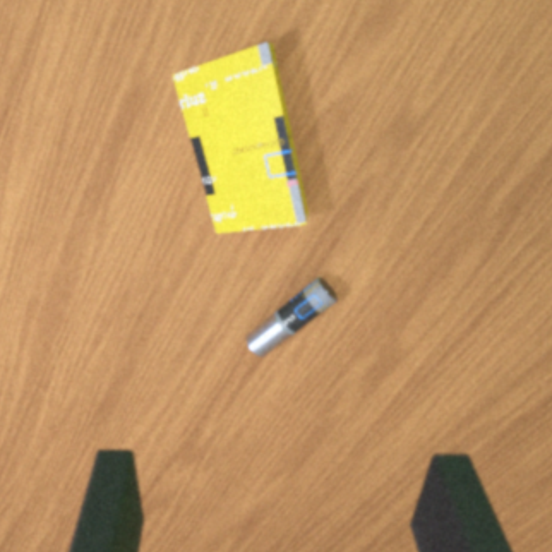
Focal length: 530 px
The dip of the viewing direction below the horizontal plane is 68°.
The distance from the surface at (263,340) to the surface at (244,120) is 14.8 cm.
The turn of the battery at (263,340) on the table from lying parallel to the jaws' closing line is 45°.
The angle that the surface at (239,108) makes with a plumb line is 67°.
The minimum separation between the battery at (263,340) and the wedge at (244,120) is 4.3 cm.
